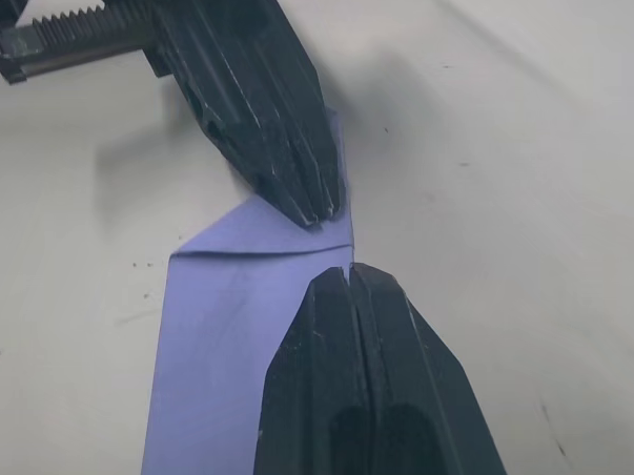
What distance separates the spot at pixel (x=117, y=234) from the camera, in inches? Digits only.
5
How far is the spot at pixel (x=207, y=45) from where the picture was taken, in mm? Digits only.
106
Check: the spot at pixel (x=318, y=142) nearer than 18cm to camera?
Yes
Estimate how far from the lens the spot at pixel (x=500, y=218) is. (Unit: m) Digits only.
0.11
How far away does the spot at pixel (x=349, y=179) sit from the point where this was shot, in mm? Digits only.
125
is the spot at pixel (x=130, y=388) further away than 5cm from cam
Yes
